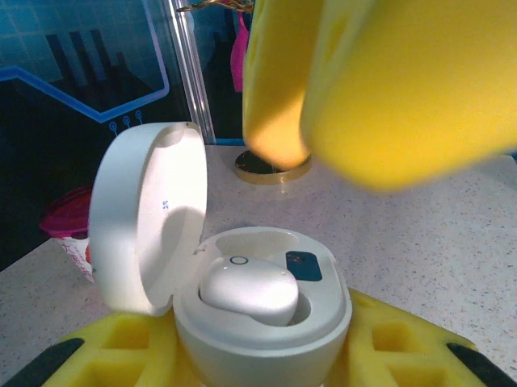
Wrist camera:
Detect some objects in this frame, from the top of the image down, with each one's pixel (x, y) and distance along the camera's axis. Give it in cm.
- pink lidded cup: [65, 220]; 35.6 cm
- white wireless earbud: [265, 291]; 6.3 cm

